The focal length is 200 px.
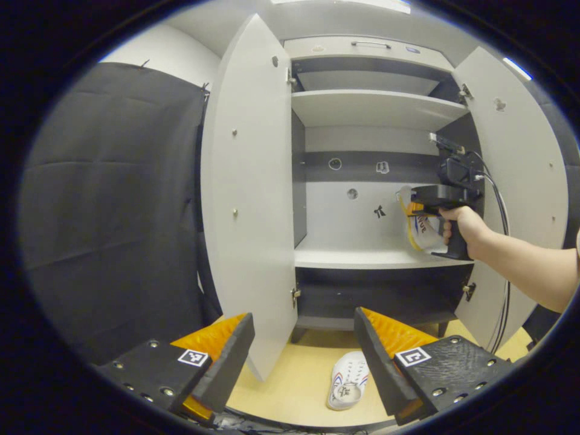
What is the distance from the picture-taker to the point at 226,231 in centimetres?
19.7

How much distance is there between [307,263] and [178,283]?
33.59 inches

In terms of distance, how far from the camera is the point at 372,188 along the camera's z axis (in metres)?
0.566

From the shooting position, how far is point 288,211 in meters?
0.397

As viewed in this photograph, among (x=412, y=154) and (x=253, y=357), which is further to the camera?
(x=412, y=154)

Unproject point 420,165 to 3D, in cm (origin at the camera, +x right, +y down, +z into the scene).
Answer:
(42.3, -19.7, 50.3)

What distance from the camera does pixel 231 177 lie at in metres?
0.202

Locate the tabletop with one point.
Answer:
[292,386]

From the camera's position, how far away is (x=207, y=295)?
90.9cm

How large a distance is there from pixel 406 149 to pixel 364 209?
0.275 meters

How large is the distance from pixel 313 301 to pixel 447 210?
1.577 ft

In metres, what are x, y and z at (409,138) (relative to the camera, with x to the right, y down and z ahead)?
(0.388, -0.299, 0.496)

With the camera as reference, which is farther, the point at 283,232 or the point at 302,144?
the point at 302,144

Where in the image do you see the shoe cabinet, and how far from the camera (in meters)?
(377, 109), 0.409 meters

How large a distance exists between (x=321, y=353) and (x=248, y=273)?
0.432m

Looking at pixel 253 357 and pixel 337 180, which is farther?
pixel 337 180

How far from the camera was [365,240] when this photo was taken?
0.570 meters

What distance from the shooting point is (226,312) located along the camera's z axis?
18.9cm

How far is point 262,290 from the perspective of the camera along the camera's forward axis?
27.8 cm
